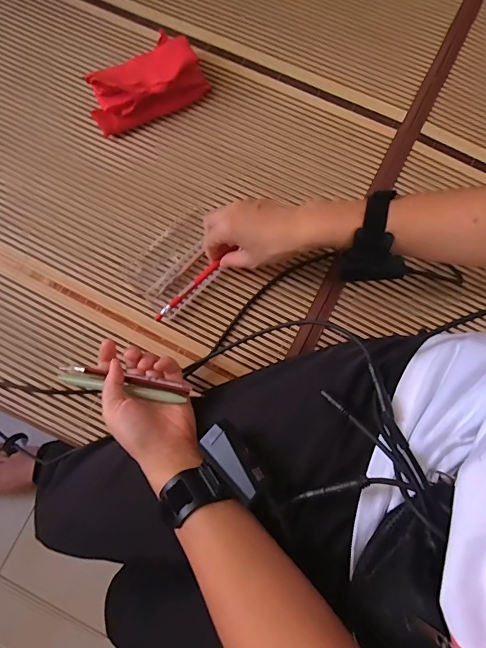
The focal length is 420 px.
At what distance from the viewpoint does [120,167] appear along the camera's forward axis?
570 mm

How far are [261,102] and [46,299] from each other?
0.39 metres

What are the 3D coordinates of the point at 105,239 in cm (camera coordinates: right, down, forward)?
(-17.8, -10.9, 54.6)

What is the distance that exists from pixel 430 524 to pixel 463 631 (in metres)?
0.07

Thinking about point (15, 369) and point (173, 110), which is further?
point (173, 110)

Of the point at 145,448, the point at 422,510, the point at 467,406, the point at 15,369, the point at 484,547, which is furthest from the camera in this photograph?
the point at 15,369

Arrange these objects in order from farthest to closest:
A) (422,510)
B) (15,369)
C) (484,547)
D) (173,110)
(173,110), (15,369), (422,510), (484,547)

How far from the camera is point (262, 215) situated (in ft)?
1.45

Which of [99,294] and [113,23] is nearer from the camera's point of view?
[99,294]

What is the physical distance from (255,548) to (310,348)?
0.25 m

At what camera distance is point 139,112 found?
565 millimetres

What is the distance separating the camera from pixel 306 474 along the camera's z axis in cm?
36.9

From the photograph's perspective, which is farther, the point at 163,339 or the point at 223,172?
the point at 223,172

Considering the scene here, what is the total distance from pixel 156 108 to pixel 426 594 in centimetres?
60.4

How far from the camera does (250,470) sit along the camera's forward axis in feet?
1.15

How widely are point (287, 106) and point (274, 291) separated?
0.27m

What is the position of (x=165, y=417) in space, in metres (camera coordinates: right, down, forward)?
(-0.075, 0.090, 0.407)

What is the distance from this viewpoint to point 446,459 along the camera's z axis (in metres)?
0.34

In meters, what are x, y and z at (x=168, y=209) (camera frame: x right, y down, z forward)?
(-0.098, -0.151, 0.555)

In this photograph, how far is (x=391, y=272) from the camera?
18.20 inches

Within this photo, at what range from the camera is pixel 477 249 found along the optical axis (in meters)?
0.39

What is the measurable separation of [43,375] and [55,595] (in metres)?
0.65

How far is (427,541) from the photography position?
0.993ft
